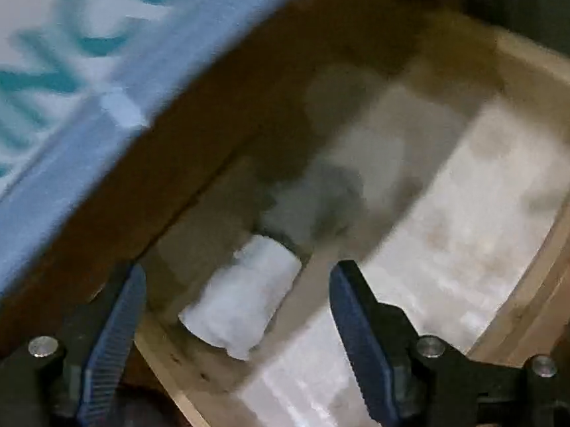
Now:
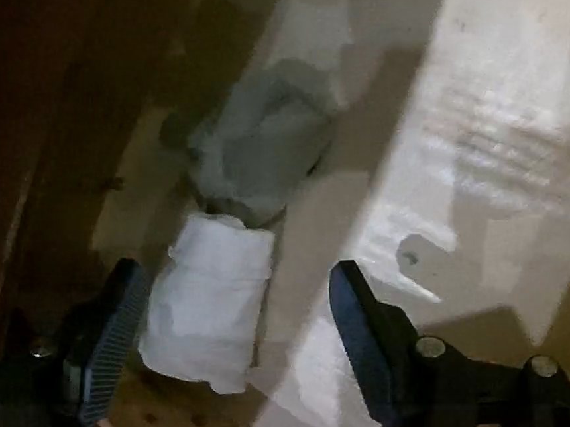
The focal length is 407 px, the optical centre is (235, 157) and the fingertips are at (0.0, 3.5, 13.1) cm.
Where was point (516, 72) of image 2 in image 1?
[478, 213]
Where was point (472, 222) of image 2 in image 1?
[428, 290]
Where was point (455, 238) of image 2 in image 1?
[417, 297]
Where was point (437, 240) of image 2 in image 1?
[407, 296]
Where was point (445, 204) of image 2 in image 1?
[416, 277]
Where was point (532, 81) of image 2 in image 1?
[486, 220]
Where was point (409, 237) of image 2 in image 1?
[385, 291]
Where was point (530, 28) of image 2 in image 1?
[497, 189]
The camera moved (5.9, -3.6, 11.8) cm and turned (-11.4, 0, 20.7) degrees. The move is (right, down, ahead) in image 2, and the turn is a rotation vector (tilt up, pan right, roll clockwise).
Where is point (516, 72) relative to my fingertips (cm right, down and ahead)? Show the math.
Match in image 1: (478, 213)
Lens distortion: too large to triangulate
Depth ≈ 14.1 cm
Right of the camera ≈ 12.0 cm
Down from the camera ≈ -3.6 cm
From the fingertips = (right, down, depth) - fingertips = (12.0, -3.6, 14.1) - (0.0, 3.5, 13.1) = (12.0, -7.1, 1.0) cm
Would closing now pinch that exact spot? no
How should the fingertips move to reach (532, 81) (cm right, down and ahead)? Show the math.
Match in image 1: (486, 220)
Lens distortion: too large to triangulate
Depth ≈ 13.7 cm
Right of the camera ≈ 12.6 cm
Down from the camera ≈ -3.2 cm
From the fingertips = (right, down, depth) - fingertips = (12.6, -3.2, 13.7) - (0.0, 3.5, 13.1) = (12.6, -6.7, 0.6) cm
Would closing now pinch that exact spot? no
